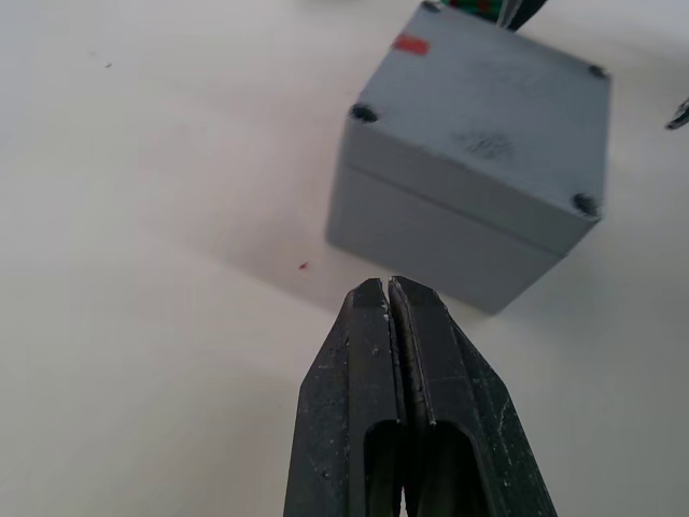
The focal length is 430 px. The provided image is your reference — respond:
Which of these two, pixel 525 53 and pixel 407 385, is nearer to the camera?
pixel 407 385

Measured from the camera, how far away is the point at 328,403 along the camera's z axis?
6.0 centimetres

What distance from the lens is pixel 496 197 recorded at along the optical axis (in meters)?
0.10

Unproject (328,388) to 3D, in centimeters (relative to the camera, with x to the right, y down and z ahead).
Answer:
(-0.2, 1.9, 6.3)

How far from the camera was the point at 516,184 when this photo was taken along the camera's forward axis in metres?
0.10

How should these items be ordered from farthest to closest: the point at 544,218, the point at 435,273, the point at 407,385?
the point at 435,273
the point at 544,218
the point at 407,385

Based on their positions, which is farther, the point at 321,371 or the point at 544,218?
the point at 544,218

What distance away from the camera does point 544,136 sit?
0.367 feet

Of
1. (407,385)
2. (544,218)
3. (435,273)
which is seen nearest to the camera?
(407,385)

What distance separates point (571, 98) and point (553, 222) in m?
0.05

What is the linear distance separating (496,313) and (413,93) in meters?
0.07

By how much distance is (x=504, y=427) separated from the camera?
57mm

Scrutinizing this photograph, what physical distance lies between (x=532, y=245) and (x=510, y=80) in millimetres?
50

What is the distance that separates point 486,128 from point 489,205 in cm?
2.0

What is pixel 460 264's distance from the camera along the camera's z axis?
12.7 centimetres

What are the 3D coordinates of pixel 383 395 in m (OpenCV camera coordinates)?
(0.006, 0.019, 0.058)

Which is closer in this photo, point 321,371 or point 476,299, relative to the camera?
point 321,371

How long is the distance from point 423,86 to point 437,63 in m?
0.01

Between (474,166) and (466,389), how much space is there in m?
0.06

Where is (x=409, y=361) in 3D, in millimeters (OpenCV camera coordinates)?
(10, 16, 64)

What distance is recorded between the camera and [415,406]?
2.26 inches

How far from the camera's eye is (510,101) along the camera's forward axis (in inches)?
4.63

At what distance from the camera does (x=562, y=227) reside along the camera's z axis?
10.3cm
